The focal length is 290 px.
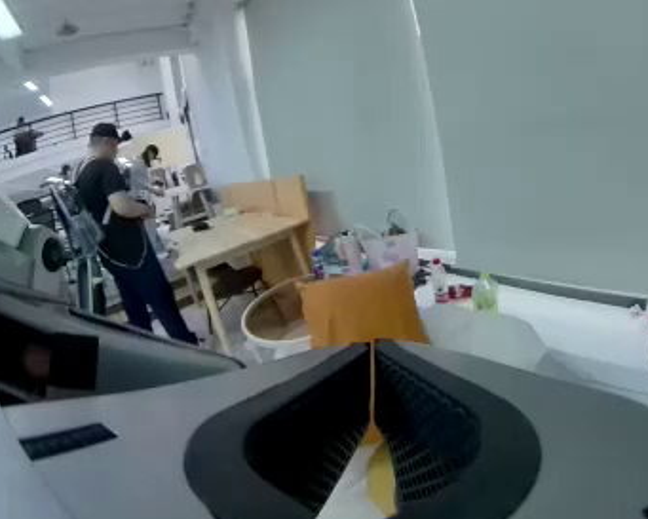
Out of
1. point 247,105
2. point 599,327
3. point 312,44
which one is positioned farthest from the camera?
point 247,105

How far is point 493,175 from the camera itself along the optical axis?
88.3 centimetres

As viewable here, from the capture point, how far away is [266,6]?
5.347 ft

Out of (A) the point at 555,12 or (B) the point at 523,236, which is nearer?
(A) the point at 555,12

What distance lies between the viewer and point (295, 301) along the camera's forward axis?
1.964 metres

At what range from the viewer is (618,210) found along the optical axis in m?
0.577

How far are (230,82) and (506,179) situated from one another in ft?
7.443

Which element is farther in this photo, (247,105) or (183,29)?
(183,29)

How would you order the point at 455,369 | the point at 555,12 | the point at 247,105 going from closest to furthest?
the point at 455,369, the point at 555,12, the point at 247,105

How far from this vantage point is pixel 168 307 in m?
1.848

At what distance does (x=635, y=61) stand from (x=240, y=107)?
8.168 ft

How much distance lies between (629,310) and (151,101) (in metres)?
7.963

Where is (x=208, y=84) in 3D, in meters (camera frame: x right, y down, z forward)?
(-1.278, -1.737, 2.633)

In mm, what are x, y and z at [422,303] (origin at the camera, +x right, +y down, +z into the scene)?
(404, 192, 1174)

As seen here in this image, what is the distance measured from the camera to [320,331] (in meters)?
0.872

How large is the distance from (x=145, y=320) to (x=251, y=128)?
5.410 feet

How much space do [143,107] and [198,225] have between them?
5480mm

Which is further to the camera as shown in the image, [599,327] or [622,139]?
[599,327]

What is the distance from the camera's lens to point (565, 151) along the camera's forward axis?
64.1cm

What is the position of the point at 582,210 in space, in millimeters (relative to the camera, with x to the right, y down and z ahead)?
(794, -120, 671)

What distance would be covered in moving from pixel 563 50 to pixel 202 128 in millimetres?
3567

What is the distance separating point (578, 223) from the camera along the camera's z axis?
2.289ft

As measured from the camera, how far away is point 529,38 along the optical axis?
56.7cm
